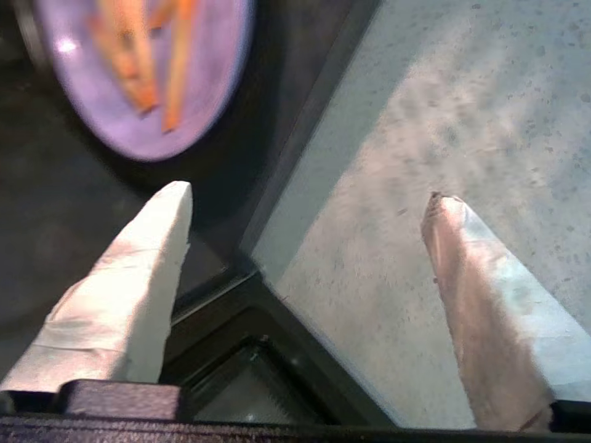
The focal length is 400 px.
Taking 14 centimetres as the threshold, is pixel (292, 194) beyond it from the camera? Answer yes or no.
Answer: Yes
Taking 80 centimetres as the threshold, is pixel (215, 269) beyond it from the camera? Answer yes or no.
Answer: No
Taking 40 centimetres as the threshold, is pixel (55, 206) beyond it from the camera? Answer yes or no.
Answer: No
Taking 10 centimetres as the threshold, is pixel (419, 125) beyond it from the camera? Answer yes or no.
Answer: Yes
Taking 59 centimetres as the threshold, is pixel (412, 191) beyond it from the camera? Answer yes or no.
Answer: No
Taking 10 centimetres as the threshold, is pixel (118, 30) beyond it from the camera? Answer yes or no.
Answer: Yes
